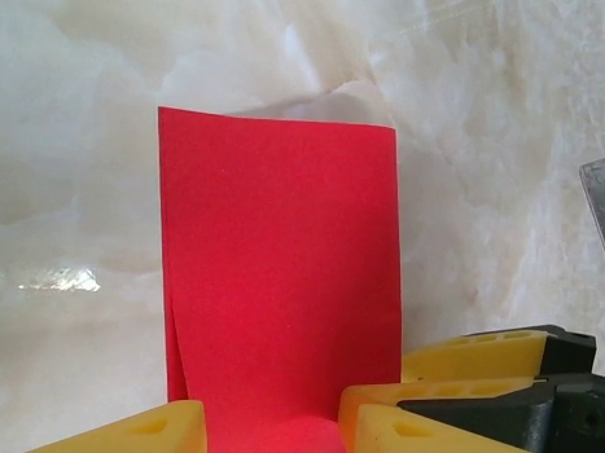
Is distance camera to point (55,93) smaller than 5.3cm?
no
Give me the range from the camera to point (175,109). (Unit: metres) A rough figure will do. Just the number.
0.13
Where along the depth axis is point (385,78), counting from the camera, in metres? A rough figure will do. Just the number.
0.20
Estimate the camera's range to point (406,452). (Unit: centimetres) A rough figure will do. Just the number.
7
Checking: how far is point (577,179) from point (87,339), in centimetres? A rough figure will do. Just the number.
38
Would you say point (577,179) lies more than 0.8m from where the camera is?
no
